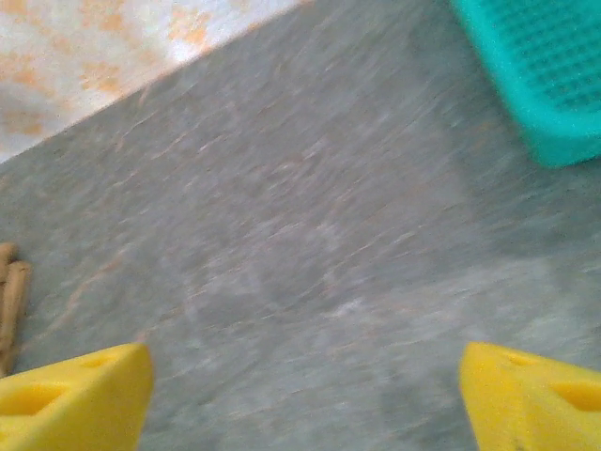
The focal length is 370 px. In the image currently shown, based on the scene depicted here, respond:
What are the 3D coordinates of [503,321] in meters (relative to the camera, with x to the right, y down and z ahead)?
(0.134, 0.067, 0.244)

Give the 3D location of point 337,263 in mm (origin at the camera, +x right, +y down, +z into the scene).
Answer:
(27, 34, 303)

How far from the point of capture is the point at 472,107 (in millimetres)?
310

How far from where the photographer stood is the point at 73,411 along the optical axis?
6.4 cm

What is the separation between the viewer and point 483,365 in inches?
3.23

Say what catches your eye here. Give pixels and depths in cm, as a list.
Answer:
- basket (545, 75): 29.1 cm

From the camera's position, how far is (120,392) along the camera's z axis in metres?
0.079

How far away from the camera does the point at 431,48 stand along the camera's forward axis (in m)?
0.349

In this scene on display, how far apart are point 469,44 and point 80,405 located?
0.385m

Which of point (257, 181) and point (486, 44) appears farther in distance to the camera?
point (257, 181)

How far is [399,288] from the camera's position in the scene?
277 mm

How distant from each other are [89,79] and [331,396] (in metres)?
0.490

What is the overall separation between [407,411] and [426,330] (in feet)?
0.182

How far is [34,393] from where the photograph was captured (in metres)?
0.071

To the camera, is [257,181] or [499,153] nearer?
[499,153]

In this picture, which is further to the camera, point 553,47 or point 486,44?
point 553,47

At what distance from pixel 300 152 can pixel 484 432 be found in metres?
0.304

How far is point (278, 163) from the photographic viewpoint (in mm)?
365
